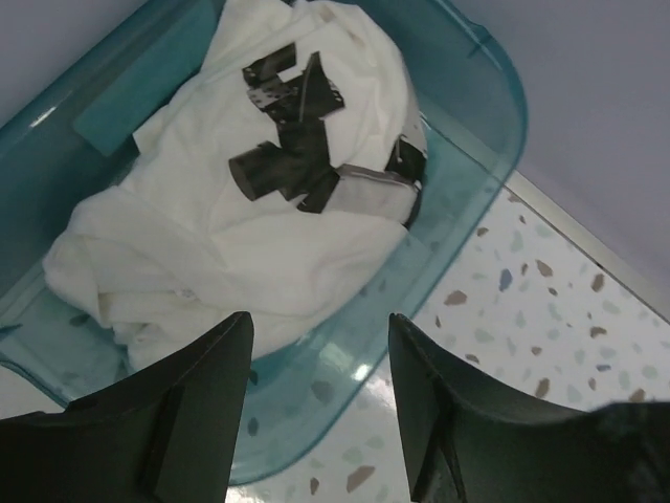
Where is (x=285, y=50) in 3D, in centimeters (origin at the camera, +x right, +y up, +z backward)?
(-4.2, 15.0, -29.8)

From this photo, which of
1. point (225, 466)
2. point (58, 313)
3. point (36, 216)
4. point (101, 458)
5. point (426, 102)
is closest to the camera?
point (101, 458)

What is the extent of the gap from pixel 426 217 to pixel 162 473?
0.317 m

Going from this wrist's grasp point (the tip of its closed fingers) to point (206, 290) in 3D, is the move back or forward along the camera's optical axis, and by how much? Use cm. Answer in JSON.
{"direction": "forward", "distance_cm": 13.6}

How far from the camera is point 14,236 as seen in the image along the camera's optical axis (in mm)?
258

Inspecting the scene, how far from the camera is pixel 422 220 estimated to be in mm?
360

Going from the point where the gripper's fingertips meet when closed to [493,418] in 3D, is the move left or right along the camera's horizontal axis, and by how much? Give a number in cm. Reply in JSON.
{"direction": "right", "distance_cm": 3.0}

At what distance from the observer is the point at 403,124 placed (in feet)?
1.072

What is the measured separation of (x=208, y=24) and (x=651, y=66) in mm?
297

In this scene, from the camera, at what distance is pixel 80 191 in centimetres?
28.5

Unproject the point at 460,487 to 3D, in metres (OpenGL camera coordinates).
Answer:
(0.020, -0.039, -0.067)

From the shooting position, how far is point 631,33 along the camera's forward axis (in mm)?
248

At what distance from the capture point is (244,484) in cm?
22.6

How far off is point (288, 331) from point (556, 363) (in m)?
0.248

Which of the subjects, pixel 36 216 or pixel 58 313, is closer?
pixel 36 216

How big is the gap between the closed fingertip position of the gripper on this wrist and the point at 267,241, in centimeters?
16.7

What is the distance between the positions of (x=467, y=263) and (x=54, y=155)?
320 millimetres

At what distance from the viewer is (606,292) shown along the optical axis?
393 mm

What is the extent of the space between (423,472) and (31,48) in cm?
27.0

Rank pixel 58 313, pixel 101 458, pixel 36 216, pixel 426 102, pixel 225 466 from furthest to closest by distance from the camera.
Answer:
pixel 426 102 → pixel 58 313 → pixel 36 216 → pixel 225 466 → pixel 101 458

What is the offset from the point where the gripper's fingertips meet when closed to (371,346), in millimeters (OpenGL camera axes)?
(32, -51, -188)

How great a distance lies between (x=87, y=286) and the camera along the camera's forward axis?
10.57 inches

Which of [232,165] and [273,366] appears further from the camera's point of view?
[273,366]

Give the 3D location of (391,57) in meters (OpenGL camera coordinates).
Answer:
(0.039, 0.156, -0.321)

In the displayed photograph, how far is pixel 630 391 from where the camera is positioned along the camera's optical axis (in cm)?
38.5

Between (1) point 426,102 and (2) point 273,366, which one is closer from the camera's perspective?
(2) point 273,366

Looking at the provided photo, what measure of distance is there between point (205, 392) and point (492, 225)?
0.333m
